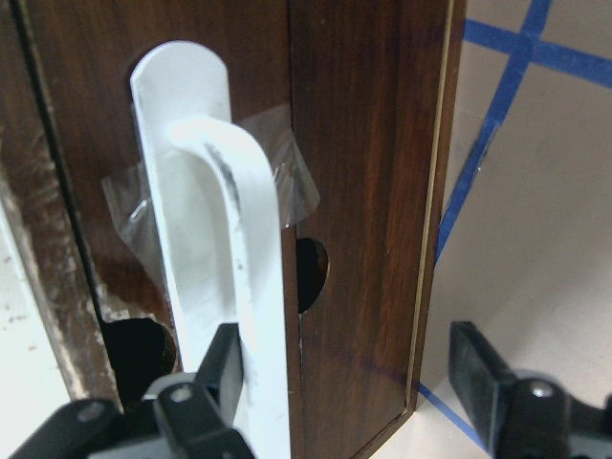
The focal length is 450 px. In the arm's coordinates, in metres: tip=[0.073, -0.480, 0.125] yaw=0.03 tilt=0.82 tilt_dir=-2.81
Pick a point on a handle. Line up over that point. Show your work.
Handle: pixel (206, 192)
Spot straight below the gripper: (508, 229)
Offset right in the image ≈ -0.031 m
Offset up in the image ≈ 0.054 m
Image right, in the arm's axes = (cos(yaw), sin(yaw)) = (cos(0.03), sin(0.03)) = (1.000, 0.030)
Image up, in the arm's axes = (-sin(yaw), cos(yaw)) = (-0.030, 1.000)
Move = offset right * image right + offset up * image up = -0.031 * (1.000, 0.030) + 0.054 * (-0.030, 1.000) = (-0.033, 0.053) m
Goal = tip + move = (0.073, -0.480) + (-0.033, 0.053) = (0.040, -0.427) m
Distance to move = sqrt((-0.033)^2 + 0.053^2) = 0.062 m
Lined up before moving (within 0.02 m)? 0.062 >= 0.02, so no
